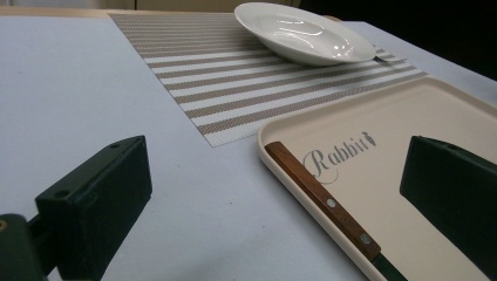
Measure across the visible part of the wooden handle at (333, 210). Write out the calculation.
Actual size ≈ 9.7 cm
Edge pixels: (270, 143), (376, 255)
Size in pixels = √((376 − 270)² + (255 − 143)²) = 154 px
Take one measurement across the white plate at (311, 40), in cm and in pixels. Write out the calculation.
Actual size ≈ 19.1 cm
Edge pixels: (234, 14), (369, 59)
Size in pixels = √((369 − 234)² + (59 − 14)²) = 142 px
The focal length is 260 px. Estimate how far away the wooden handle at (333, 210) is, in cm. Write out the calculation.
Distance = focal length × actual size ÷ size in pixels = 260 × 9.7 ÷ 154 = 16.4 cm
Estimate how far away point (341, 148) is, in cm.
22.8
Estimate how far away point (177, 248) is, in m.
0.14
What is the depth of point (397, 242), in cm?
16.6
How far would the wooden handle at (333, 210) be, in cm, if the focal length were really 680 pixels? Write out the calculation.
Distance = focal length × actual size ÷ size in pixels = 680 × 9.7 ÷ 154 = 42.8 cm
